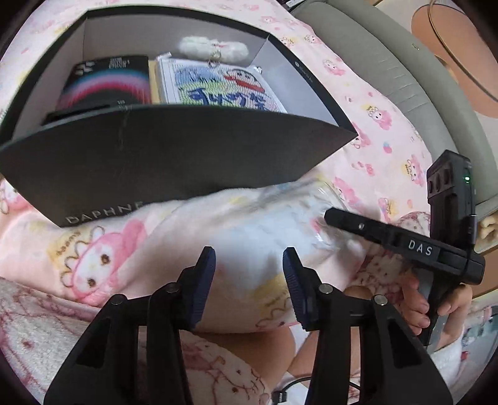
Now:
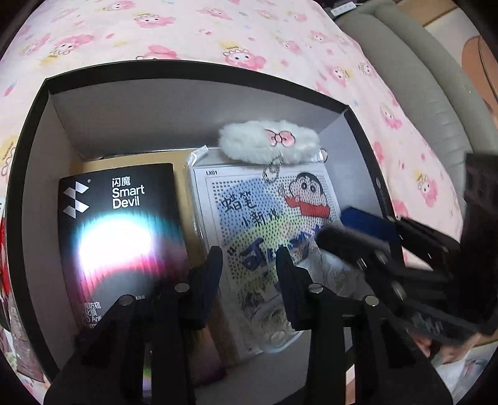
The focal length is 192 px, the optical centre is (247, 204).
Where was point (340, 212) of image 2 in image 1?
[276, 96]
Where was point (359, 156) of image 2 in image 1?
[282, 56]
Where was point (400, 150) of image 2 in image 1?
[345, 88]
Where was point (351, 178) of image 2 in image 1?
[279, 72]
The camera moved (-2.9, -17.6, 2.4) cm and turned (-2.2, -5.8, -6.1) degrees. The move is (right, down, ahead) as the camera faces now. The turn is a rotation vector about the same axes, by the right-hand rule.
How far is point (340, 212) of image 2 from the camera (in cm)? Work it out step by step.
In image 1: (276, 96)
Lens distortion: too large to triangulate
Estimated depth ≈ 21.9 cm
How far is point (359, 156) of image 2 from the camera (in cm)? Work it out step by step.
In image 1: (282, 56)
Lens distortion: too large to triangulate
Estimated depth ≈ 18.9 cm
